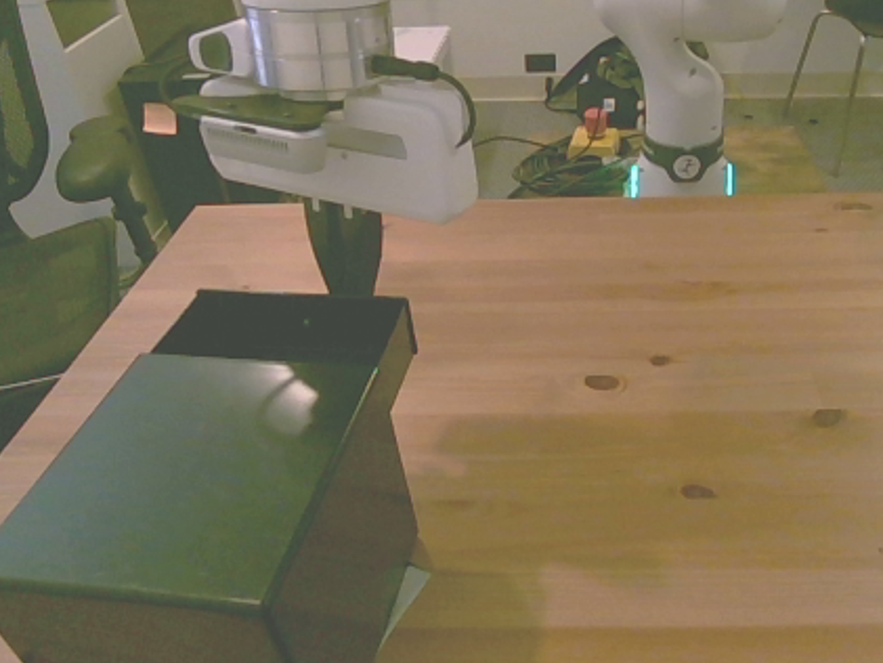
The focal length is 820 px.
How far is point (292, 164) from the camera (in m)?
0.530
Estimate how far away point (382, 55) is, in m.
0.489
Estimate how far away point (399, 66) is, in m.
0.478
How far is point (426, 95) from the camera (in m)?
0.477
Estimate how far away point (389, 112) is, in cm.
47.7
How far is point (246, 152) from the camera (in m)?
0.545
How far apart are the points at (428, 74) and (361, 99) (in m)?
0.045
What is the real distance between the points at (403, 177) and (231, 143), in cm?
14.1
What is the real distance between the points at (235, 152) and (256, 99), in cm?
5.0
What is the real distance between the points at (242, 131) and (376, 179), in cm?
10.9
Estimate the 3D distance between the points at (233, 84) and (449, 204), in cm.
16.0
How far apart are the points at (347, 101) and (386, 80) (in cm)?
2.7
